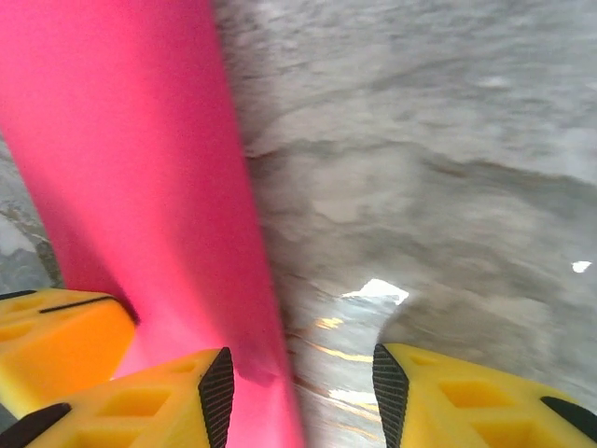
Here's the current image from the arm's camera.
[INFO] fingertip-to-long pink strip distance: 7.7 cm
